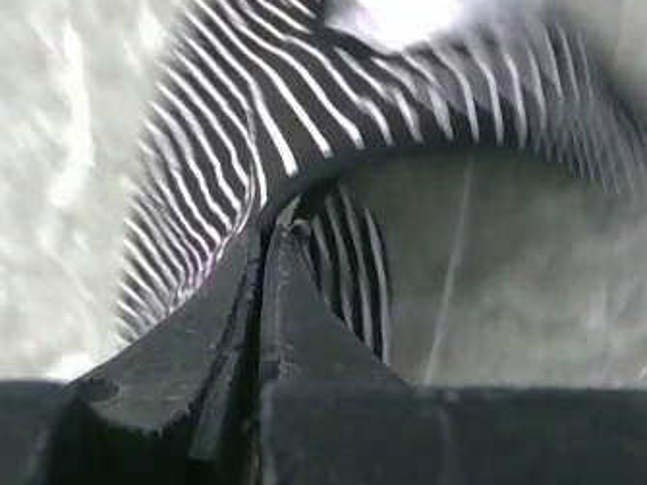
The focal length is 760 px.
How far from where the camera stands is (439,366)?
14.92 inches

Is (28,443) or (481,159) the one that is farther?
(481,159)

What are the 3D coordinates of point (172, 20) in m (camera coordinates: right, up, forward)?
(-0.095, 0.140, 0.465)

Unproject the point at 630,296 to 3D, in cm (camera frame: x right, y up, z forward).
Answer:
(13.7, -2.4, 34.9)

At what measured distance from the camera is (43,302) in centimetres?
47.7

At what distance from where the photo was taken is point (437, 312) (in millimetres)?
382

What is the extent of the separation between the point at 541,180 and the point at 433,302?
79 millimetres

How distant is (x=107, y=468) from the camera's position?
4.3 cm

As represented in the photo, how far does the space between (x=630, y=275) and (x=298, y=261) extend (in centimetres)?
26.6

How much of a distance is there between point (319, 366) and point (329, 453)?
0.05 meters

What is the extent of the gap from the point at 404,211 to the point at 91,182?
206 millimetres

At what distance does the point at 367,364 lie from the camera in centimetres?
8.7

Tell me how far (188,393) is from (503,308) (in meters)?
0.31

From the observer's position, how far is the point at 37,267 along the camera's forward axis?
0.48m

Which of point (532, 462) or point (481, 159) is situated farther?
point (481, 159)

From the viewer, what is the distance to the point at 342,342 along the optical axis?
92mm

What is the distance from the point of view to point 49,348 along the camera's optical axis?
47.1 cm

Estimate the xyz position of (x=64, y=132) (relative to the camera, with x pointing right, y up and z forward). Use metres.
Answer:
(-0.171, 0.072, 0.488)

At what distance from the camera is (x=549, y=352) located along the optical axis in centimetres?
36.0

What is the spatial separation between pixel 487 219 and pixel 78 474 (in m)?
0.35
